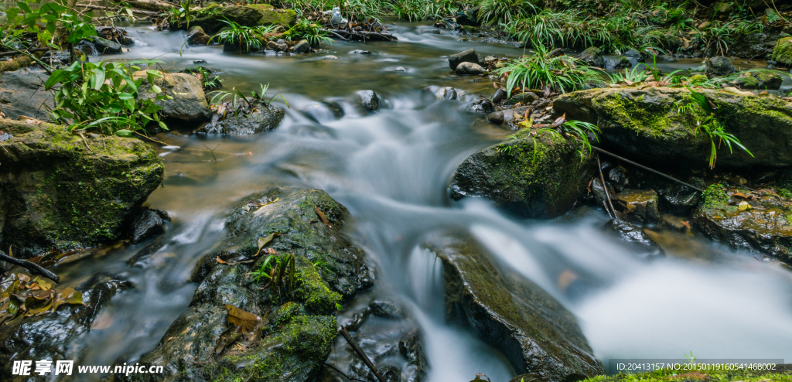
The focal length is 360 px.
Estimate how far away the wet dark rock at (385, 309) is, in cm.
261.7
